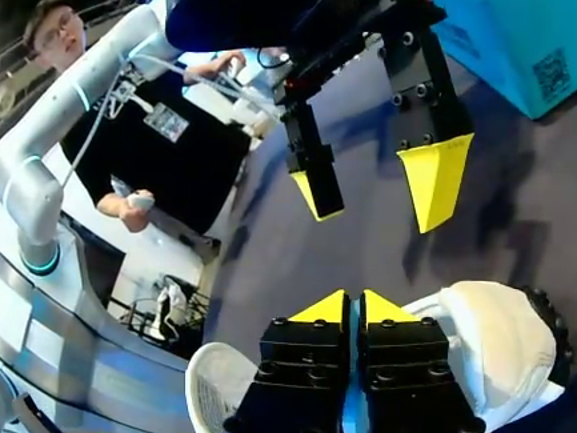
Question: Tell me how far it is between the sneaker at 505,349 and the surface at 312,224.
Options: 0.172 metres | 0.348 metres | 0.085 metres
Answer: 0.348 metres

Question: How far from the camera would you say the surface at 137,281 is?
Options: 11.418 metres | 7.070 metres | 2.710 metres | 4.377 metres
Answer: 2.710 metres

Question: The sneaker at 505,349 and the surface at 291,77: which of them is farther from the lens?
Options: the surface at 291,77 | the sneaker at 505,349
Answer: the surface at 291,77

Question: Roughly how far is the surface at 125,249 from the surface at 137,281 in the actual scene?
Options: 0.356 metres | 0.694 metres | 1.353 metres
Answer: 0.356 metres

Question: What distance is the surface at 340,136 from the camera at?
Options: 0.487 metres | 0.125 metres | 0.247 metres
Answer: 0.487 metres

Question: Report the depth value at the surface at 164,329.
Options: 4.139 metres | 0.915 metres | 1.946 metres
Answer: 1.946 metres

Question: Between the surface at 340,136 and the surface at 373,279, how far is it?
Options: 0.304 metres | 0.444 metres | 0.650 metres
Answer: 0.304 metres

